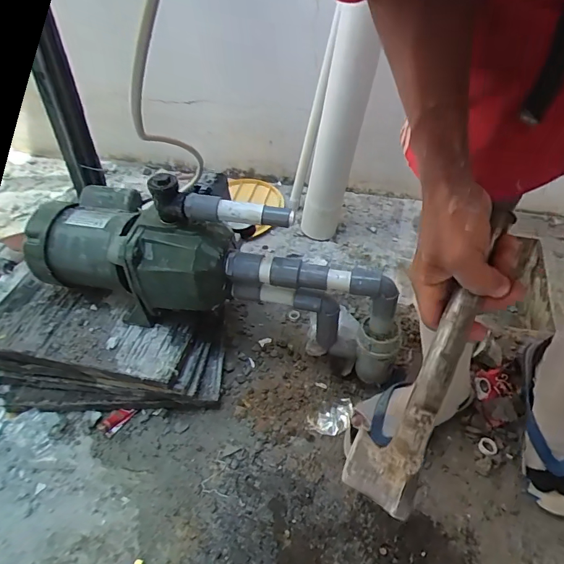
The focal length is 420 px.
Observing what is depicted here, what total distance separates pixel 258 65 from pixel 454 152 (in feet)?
3.75

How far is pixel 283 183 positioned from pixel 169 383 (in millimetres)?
739

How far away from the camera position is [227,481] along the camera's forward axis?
67.3cm

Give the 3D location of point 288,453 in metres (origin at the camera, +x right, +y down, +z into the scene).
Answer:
(0.011, 0.283, 0.696)

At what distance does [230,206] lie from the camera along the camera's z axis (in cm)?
63.1

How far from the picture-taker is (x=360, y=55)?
2.563 feet

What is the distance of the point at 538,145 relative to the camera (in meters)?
0.41

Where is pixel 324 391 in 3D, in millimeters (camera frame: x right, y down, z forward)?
(77, 199, 771)

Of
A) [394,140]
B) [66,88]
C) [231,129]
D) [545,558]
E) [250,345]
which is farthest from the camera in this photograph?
[231,129]

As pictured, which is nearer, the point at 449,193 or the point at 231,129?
the point at 449,193

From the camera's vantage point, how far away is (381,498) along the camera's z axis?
1.013ft

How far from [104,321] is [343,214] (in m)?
0.67

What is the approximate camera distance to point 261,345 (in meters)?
0.85

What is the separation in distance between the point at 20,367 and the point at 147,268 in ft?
1.01

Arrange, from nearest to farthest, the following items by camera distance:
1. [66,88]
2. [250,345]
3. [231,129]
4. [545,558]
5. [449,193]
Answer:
[449,193]
[545,558]
[250,345]
[66,88]
[231,129]

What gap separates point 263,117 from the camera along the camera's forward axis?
1287 mm

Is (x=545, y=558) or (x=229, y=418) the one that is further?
(x=229, y=418)

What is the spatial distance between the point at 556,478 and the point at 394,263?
0.53m

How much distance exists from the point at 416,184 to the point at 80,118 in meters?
0.85

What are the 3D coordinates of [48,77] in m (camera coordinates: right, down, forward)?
(-0.507, -0.444, 0.917)

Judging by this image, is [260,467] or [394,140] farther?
[394,140]

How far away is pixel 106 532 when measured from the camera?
2.067 ft

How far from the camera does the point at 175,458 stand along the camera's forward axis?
0.70 metres
